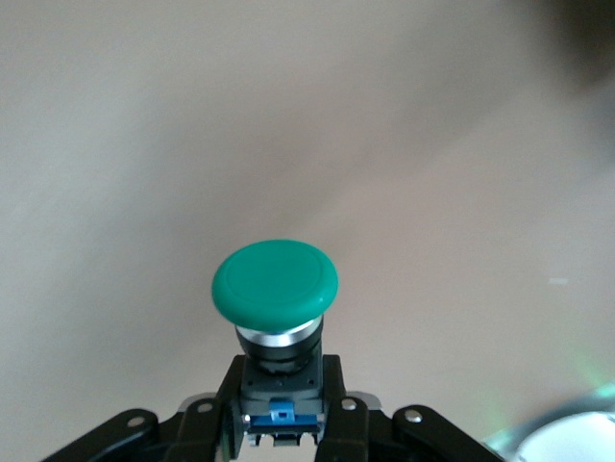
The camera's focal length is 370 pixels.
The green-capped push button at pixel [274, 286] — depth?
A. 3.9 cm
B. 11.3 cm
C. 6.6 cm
B.
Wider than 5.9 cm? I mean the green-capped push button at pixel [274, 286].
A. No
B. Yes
A.
